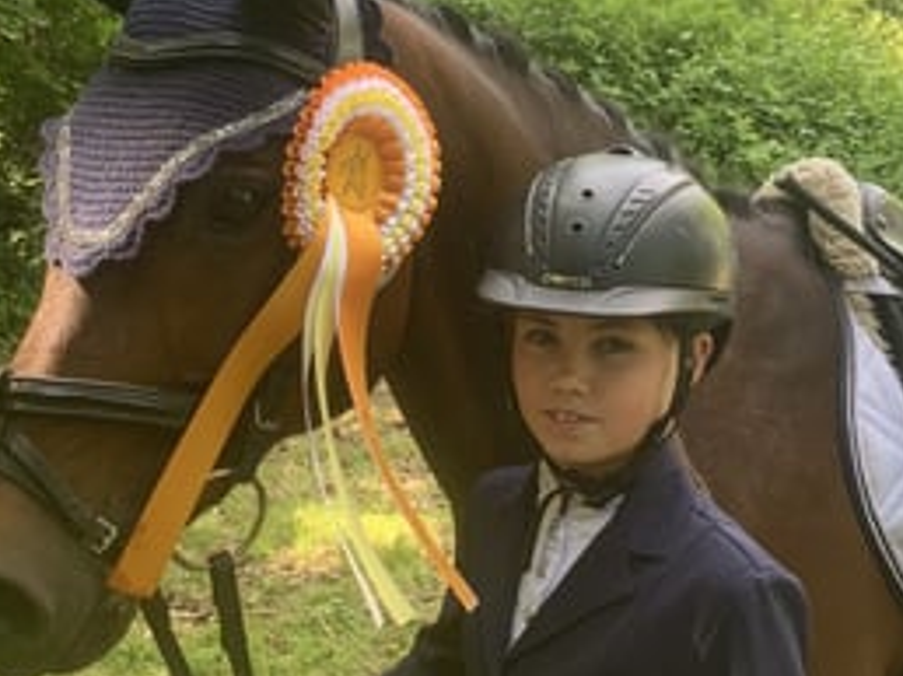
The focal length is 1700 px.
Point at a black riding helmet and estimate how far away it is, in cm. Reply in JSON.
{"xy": [617, 260], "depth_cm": 126.5}
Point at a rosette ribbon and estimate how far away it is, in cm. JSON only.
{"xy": [320, 302], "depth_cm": 132.6}
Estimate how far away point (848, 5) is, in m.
1.879
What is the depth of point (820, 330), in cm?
163.4
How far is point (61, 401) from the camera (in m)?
1.285
